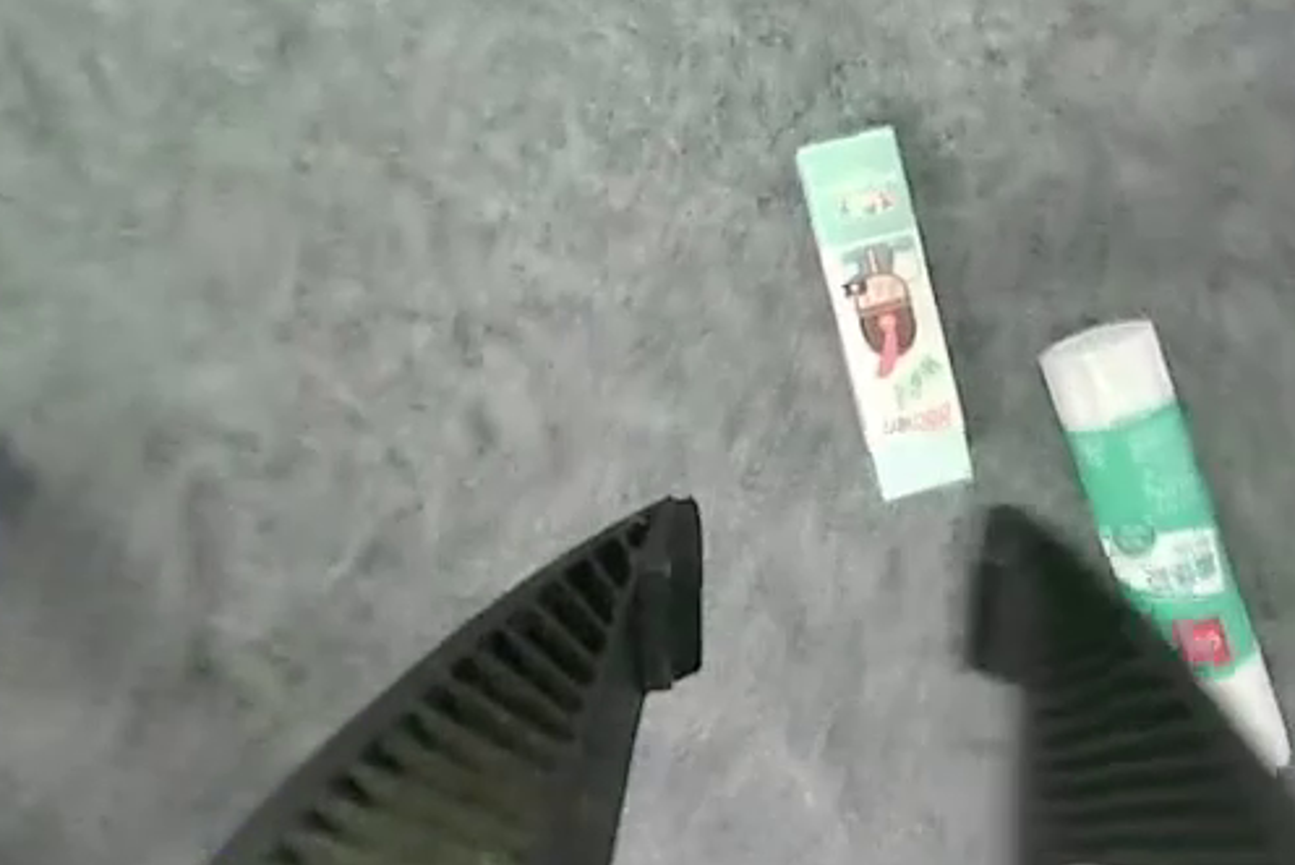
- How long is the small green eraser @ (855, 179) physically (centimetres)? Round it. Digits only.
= 6
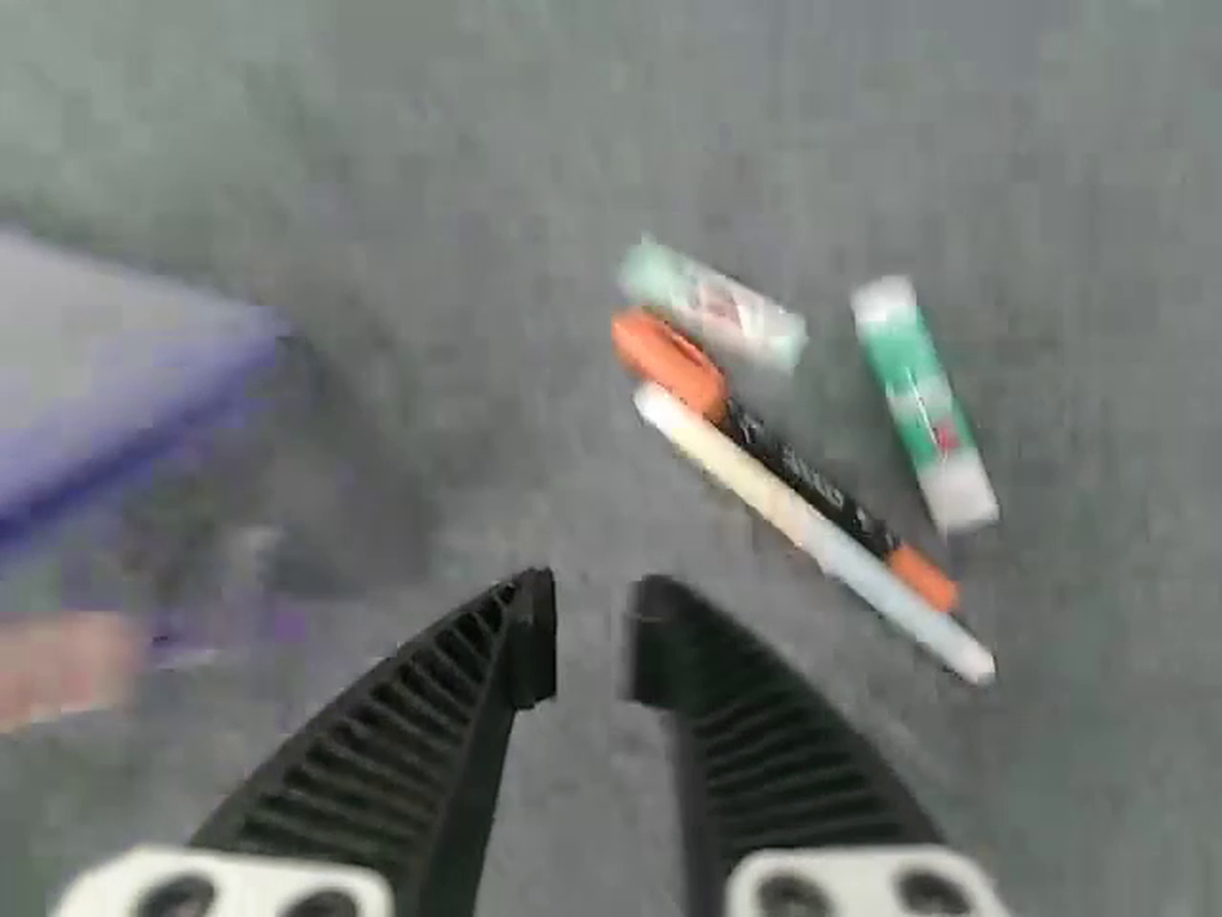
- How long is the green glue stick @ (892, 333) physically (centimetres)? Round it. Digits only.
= 9
